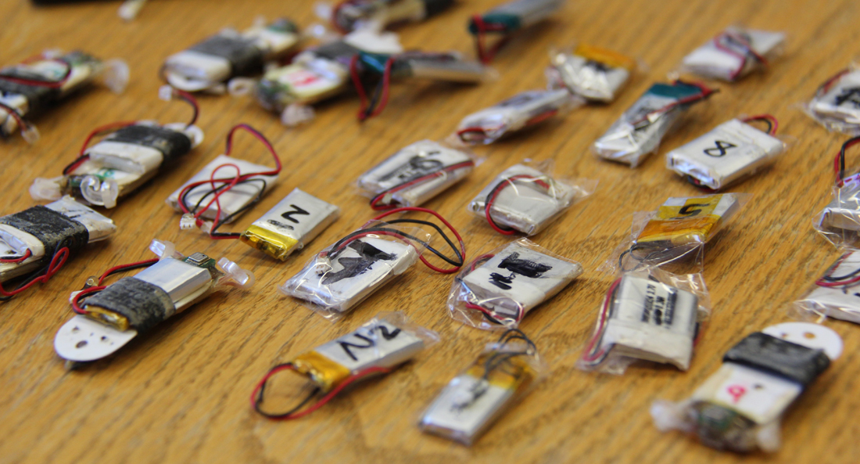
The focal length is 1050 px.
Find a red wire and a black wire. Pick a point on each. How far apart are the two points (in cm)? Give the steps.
Red wire: pixel (324, 398), depth ~ 23.0 cm
Black wire: pixel (390, 231), depth ~ 27.5 cm
Gap across the image ~ 3.9 cm
Depth gap = 27.5 - 23.0 = 4.5 cm
Total distance = sqrt(gap across the image**2 + depth gap**2) = sqrt(3.9**2 + 4.5**2) = 6.0 cm
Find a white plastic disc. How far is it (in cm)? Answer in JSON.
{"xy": [88, 339], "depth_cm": 24.4}
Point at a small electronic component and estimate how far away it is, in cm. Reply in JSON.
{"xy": [140, 300], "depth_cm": 24.6}
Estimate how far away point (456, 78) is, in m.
0.352
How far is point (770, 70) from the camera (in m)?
0.343
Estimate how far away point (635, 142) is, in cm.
30.4
